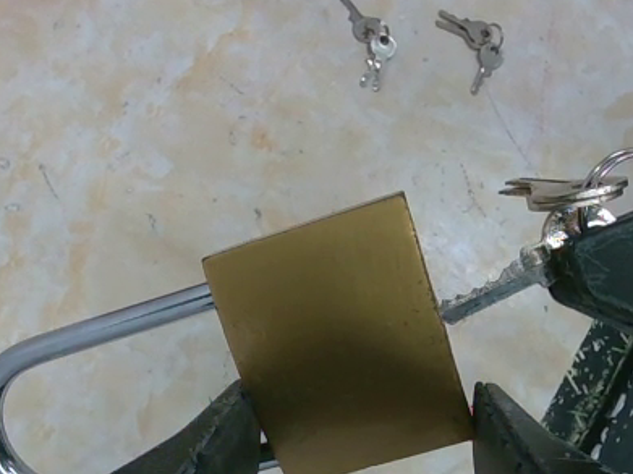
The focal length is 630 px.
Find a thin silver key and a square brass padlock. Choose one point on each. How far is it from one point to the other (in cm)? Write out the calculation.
Thin silver key: pixel (363, 26), depth ≈ 35.1 cm
Square brass padlock: pixel (327, 303), depth ≈ 13.0 cm
Gap across the image ≈ 16.0 cm
Depth gap = 35.1 - 13.0 = 22.1 cm
Distance = √(gap across the image² + depth gap²) = √(16.0² + 22.1²) = 27.3 cm
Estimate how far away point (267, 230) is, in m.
0.331
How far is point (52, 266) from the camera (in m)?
0.313
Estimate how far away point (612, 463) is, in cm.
34.0
